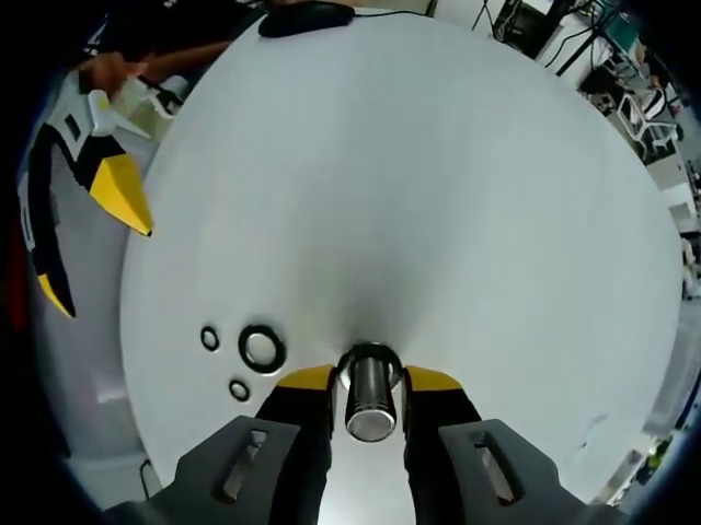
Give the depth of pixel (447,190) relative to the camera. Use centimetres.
Approx. 13.7 cm
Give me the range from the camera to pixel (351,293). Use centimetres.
Approx. 13.5 cm
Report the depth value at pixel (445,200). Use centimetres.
Approx. 13.6 cm
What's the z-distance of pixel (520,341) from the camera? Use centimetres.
Approx. 13.1 cm
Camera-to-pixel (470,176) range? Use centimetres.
Approx. 13.7 cm
